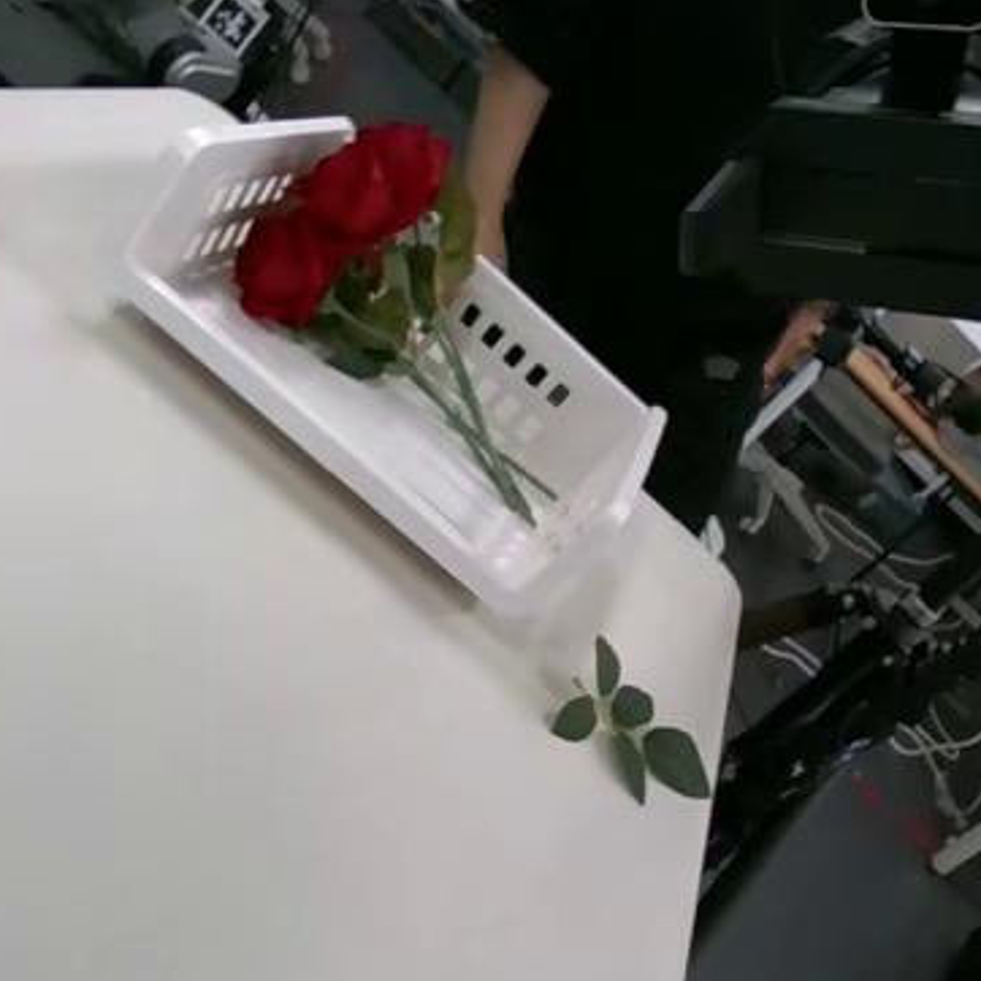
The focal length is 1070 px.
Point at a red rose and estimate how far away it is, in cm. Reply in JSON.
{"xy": [375, 188], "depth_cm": 74.6}
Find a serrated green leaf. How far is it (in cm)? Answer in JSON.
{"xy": [673, 760], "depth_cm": 75.7}
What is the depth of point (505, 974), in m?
0.53
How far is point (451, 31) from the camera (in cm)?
505.3
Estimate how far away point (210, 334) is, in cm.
66.2
